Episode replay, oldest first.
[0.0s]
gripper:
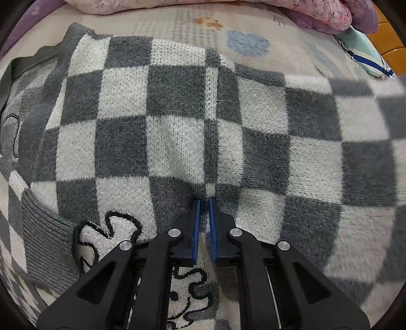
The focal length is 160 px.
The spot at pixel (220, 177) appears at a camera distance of 0.129 m.
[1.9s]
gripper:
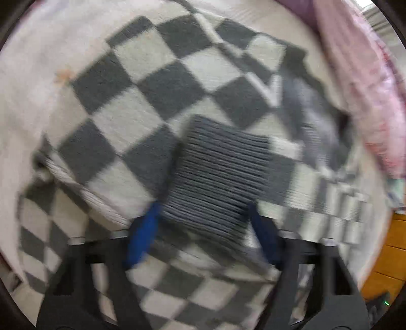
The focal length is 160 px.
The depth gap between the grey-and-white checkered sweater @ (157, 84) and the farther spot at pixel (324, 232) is 0.064 m.
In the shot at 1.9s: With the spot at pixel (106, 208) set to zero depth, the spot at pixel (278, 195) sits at 0.044 m.
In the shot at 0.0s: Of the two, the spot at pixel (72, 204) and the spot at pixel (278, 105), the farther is the spot at pixel (278, 105).
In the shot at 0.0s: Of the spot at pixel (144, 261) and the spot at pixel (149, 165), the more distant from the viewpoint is the spot at pixel (149, 165).
